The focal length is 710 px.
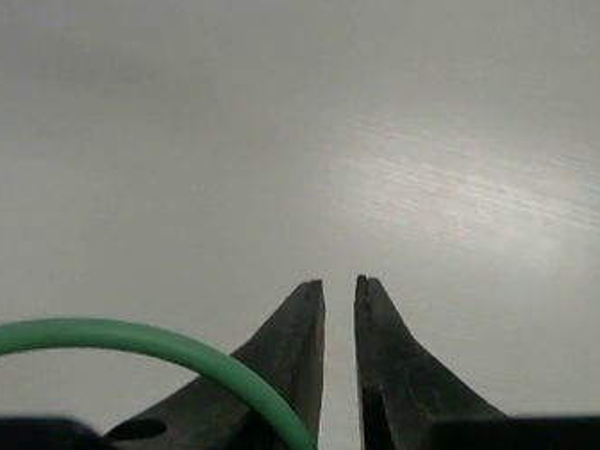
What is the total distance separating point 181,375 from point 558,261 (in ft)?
1.124

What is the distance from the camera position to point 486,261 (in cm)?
39.6

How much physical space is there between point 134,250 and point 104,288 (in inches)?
1.01

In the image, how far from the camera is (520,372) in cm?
38.5

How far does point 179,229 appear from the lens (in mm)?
402

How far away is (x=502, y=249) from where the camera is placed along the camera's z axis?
0.397 m

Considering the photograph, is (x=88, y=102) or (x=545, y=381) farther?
(x=88, y=102)

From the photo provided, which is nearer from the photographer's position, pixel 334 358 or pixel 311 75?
pixel 334 358

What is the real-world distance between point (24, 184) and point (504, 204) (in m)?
0.272

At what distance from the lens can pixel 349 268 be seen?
39.7 centimetres

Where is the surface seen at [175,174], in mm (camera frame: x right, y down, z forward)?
(-69, -29, 407)

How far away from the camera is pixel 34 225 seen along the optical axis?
403mm

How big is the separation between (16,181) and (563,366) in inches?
12.70

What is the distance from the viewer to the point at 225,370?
0.313 ft

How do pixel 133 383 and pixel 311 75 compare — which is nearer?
pixel 133 383

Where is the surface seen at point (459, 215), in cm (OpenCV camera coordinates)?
(9.2, -0.6, 40.0)

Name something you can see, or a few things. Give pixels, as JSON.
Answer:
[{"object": "green cable", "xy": [58, 338]}]

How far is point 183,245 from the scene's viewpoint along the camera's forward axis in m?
0.401
